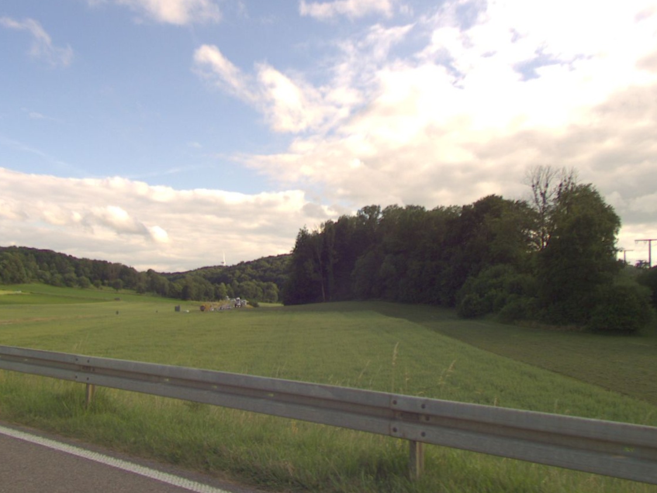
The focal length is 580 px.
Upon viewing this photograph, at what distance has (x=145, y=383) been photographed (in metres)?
41.2

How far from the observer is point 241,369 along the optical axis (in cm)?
4870

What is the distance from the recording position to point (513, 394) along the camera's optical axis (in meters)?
38.2

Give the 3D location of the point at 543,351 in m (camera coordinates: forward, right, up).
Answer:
(73.42, 26.01, -12.48)

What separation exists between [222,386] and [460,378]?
58.3 feet

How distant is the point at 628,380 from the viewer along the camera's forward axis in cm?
5043

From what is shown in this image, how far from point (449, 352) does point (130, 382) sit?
3482cm

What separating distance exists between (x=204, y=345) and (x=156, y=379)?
28130mm

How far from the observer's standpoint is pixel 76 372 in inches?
1777

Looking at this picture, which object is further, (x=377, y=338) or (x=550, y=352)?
(x=377, y=338)

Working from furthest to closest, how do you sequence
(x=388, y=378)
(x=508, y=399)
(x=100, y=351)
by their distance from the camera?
1. (x=100, y=351)
2. (x=388, y=378)
3. (x=508, y=399)

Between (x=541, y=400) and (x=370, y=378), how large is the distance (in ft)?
43.6

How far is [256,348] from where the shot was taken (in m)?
67.3

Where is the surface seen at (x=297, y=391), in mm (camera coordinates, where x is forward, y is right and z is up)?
(37826, -2043, -9265)

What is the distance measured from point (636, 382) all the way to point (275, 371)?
29267mm

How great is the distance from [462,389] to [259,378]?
14.6 metres

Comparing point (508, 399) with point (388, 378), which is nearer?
point (508, 399)

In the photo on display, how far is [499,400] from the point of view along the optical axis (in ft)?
119

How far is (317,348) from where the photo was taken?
67564 millimetres

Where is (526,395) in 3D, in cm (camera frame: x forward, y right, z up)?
(3789, 1244, -921)

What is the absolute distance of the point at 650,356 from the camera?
2637 inches

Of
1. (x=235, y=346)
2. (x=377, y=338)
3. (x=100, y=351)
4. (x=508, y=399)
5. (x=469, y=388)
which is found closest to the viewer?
(x=508, y=399)

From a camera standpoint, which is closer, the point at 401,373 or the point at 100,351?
the point at 401,373
